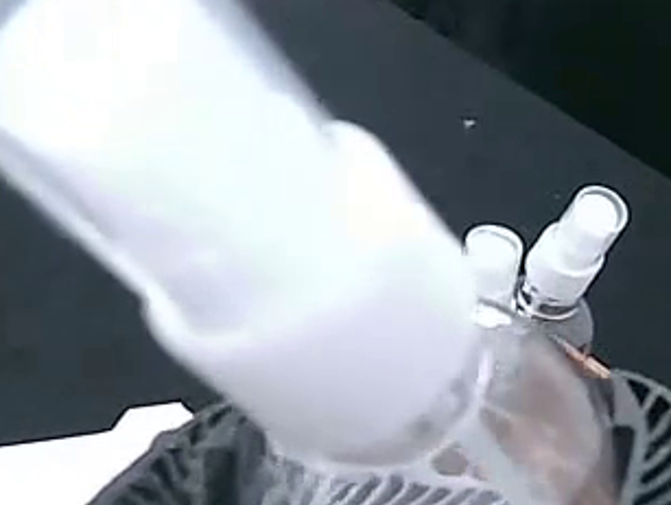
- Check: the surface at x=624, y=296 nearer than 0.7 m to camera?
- yes
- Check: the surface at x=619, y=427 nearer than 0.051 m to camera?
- no
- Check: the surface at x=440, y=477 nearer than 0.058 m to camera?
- no
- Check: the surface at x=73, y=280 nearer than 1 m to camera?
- yes
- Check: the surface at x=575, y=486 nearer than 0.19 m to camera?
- yes
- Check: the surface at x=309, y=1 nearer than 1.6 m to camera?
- yes
